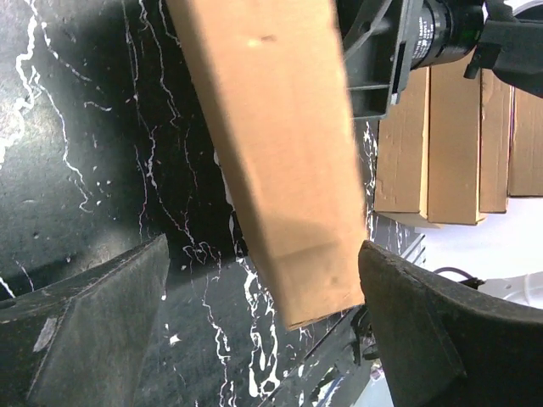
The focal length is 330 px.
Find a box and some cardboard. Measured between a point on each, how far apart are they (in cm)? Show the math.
Box: at (402, 157), depth ≈ 46.4 cm
Cardboard: at (496, 118), depth ≈ 42.9 cm
Difference across the image ≈ 12.0 cm
Depth difference = 46.4 - 42.9 = 3.5 cm
Distance = sqrt(difference across the image^2 + depth difference^2) = sqrt(12.0^2 + 3.5^2) = 12.5 cm
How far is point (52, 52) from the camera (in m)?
0.143
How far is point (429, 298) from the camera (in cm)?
8.3
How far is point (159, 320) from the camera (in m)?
0.190
